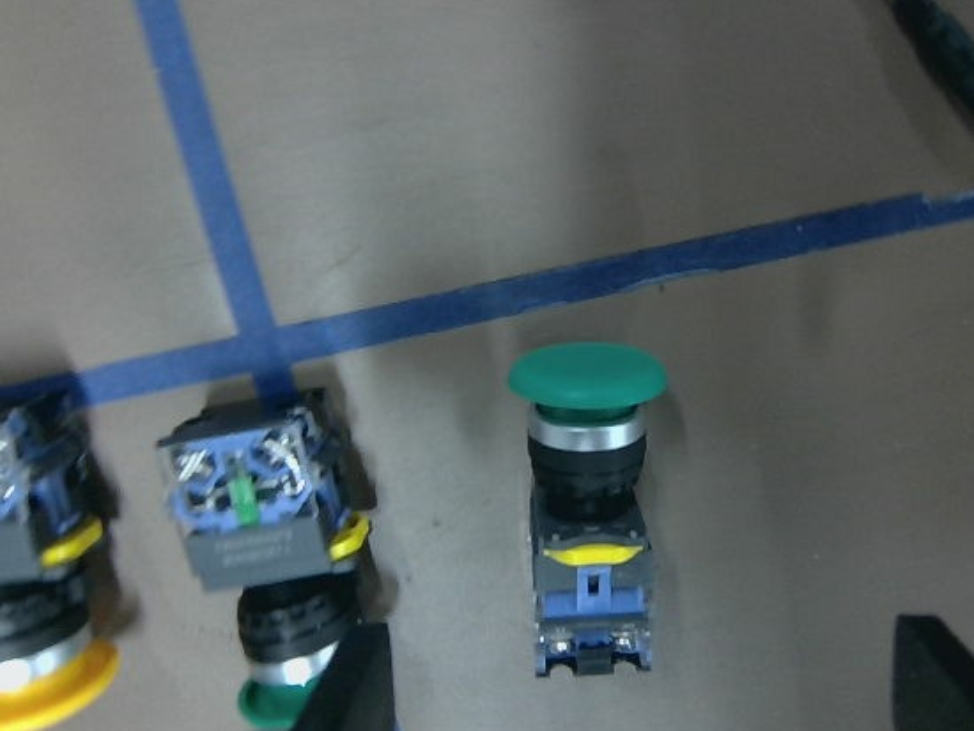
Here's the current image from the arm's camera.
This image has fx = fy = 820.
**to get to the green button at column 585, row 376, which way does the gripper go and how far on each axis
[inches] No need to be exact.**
Travel 0 in to the left, 2 in up and 1 in forward.

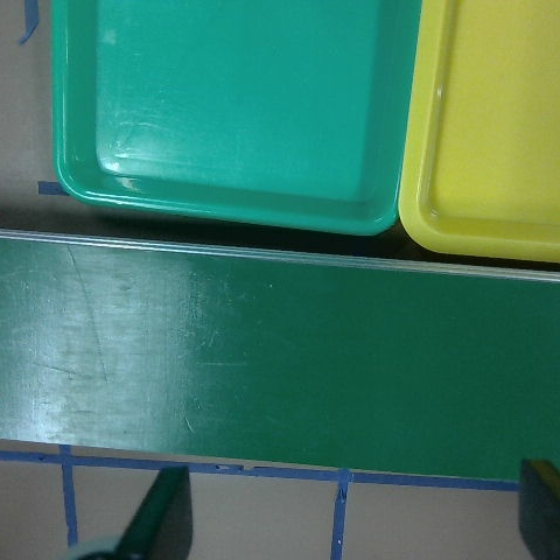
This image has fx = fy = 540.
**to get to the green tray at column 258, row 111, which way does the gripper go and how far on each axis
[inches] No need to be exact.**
Travel 2 in to the left, 6 in up and 10 in forward.

